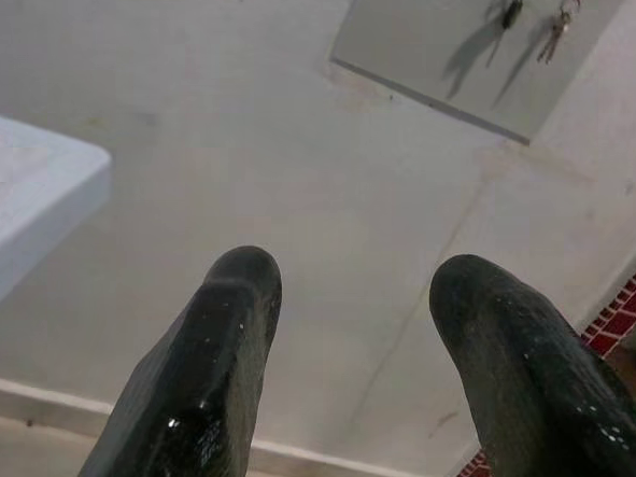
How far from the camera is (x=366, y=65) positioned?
565mm

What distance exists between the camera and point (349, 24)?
0.542m

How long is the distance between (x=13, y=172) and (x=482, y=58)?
0.532 m

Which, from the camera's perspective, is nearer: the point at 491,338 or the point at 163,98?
the point at 491,338

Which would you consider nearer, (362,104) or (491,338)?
(491,338)

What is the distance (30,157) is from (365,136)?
1.314 ft

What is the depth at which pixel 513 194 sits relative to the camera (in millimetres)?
665

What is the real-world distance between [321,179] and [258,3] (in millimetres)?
245

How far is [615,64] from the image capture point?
1.847ft

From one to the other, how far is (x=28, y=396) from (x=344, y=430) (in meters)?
0.629

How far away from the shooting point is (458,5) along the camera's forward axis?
0.524 metres

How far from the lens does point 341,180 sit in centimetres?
64.9

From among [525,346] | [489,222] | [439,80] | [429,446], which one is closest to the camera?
[525,346]

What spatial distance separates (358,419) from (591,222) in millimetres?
583

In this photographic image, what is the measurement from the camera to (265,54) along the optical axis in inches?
22.15

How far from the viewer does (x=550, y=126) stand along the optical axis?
0.606 m

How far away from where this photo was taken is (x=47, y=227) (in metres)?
0.330

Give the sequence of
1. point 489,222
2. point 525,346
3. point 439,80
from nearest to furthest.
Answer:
point 525,346, point 439,80, point 489,222

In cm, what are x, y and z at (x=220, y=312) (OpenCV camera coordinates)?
(-1.6, 1.2, 7.0)

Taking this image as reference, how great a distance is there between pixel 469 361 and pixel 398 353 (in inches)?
30.58

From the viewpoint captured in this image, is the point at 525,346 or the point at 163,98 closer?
the point at 525,346

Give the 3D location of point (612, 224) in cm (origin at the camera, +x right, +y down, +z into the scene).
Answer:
(48.5, -2.3, 70.2)

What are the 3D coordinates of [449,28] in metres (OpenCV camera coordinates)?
(0.164, -0.263, 0.538)
